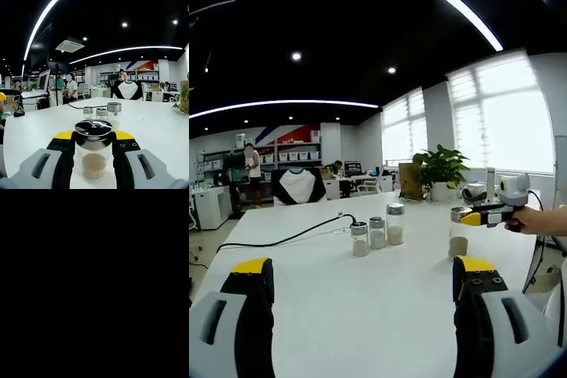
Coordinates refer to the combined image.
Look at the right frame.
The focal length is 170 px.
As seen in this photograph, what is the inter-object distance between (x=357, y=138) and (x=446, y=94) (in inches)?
150.93

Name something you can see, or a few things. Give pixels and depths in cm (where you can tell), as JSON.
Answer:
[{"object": "black cable", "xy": [289, 239]}, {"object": "potted plant", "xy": [441, 169], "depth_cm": 99.0}]

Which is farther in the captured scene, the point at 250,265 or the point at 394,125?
the point at 394,125

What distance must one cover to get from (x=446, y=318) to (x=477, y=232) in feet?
1.340

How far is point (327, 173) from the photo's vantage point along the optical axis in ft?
9.813

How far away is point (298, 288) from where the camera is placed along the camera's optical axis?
0.270 meters

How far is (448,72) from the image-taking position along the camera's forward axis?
86.83 inches

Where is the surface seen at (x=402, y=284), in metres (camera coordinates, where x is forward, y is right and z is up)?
(0.302, 0.053, -0.198)

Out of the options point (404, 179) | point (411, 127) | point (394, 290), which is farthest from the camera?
point (411, 127)

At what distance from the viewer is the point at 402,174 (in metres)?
1.183

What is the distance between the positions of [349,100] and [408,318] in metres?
4.259

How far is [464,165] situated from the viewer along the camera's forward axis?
943mm

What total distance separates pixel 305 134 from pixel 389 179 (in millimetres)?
3278

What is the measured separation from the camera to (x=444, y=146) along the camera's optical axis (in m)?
2.705

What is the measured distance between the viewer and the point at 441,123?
2.668m

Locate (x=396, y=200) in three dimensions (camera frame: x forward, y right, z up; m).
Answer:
(1.115, 0.125, -0.077)

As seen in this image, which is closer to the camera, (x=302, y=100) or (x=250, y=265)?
(x=250, y=265)

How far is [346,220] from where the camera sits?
72.3 centimetres
